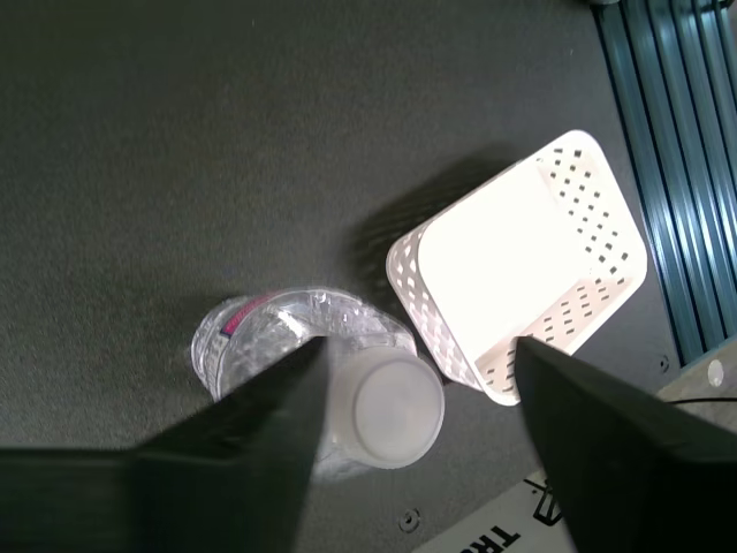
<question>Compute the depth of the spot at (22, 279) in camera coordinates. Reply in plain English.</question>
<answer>About 0.234 m from the camera.</answer>
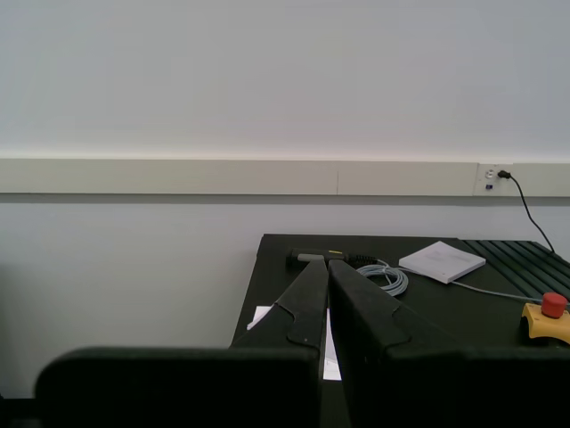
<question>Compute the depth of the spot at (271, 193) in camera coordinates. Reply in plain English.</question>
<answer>About 0.857 m from the camera.</answer>
